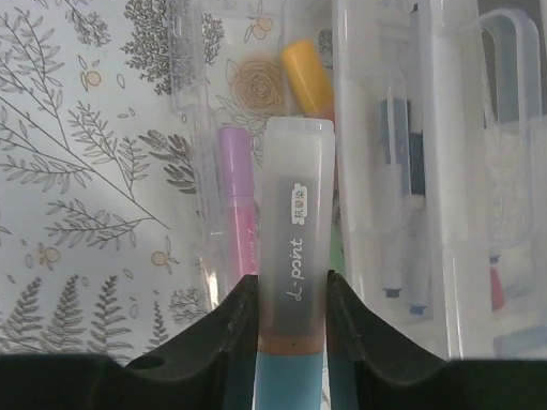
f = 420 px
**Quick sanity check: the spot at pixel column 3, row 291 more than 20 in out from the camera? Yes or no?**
No

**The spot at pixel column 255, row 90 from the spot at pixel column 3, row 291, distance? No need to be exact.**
Approximately 7 in

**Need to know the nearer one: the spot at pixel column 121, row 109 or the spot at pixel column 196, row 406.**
The spot at pixel column 196, row 406

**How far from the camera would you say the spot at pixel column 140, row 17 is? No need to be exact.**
Approximately 10 in

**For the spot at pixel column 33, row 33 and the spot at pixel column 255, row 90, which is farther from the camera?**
The spot at pixel column 255, row 90

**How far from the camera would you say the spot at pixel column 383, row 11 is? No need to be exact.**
Approximately 9 in

